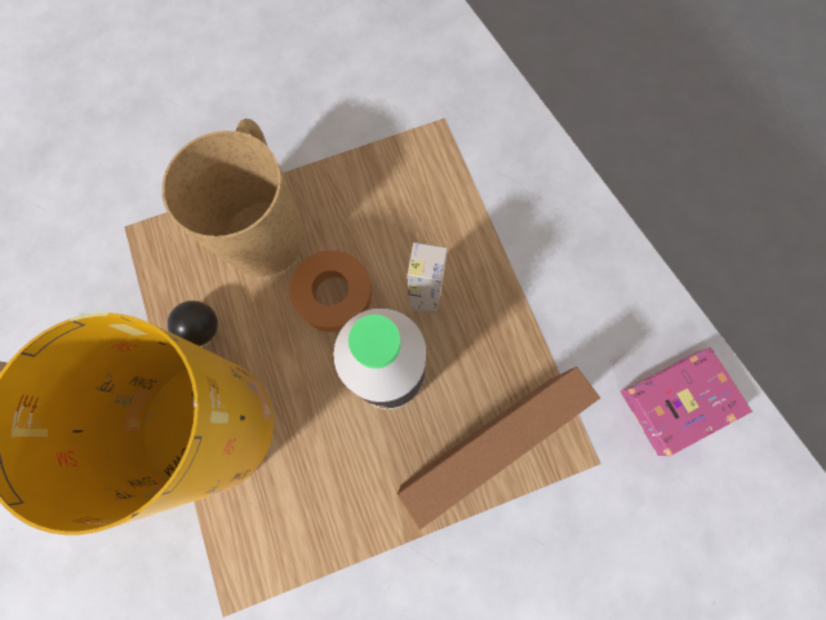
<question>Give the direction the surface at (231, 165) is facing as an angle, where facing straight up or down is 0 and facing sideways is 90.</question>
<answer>About 87°</answer>
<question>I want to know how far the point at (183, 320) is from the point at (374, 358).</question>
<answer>About 8.0 in</answer>
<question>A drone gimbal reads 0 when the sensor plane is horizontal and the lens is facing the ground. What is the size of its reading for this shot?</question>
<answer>About 14°</answer>
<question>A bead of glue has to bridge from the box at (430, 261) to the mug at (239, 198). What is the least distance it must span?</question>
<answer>About 4.1 in</answer>
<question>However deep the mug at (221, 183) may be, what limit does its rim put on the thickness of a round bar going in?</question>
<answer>About 3.3 in</answer>
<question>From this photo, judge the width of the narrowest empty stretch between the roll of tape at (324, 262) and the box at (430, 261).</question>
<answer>About 1.4 in</answer>
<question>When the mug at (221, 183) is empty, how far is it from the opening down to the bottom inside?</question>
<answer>About 4.0 in</answer>
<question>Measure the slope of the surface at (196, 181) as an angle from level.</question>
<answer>About 87°</answer>
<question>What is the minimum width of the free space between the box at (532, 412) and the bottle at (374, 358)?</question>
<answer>About 2.0 in</answer>
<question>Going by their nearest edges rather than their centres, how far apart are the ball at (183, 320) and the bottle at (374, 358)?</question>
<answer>About 4.7 in</answer>
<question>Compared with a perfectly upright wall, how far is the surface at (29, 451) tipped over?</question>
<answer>About 1°</answer>
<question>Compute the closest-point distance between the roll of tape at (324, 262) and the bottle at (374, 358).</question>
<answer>About 0.9 in</answer>
